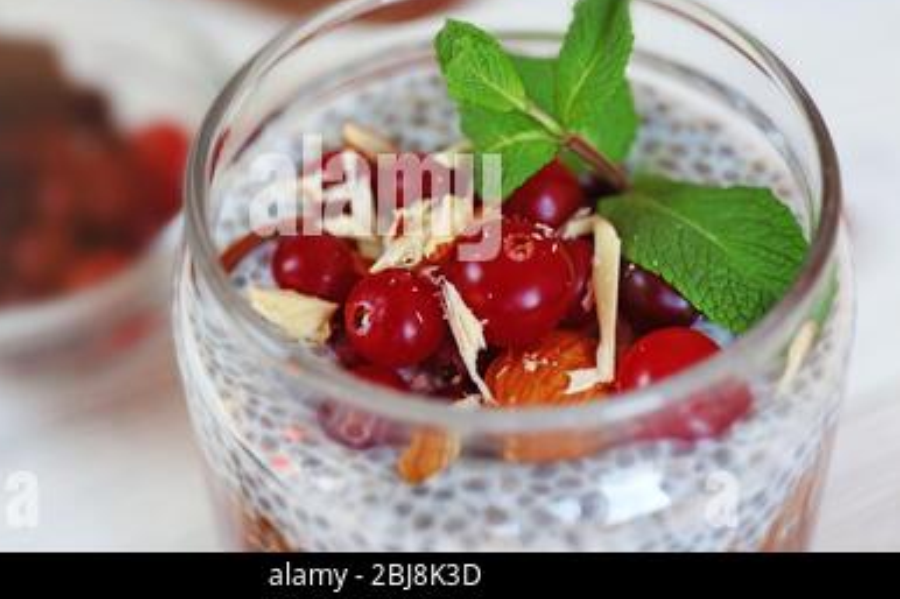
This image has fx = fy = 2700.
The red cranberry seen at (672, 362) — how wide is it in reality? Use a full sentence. The red cranberry seen at (672, 362) is approximately 1.3 centimetres in width.
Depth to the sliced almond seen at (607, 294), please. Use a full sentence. The sliced almond seen at (607, 294) lies at roughly 32.6 centimetres from the camera.
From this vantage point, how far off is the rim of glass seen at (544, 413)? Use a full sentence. In camera coordinates, the rim of glass seen at (544, 413) has a depth of 29.5 centimetres.
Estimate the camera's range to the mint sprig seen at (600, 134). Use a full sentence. Seen from the camera, the mint sprig seen at (600, 134) lies at a depth of 35.0 centimetres.
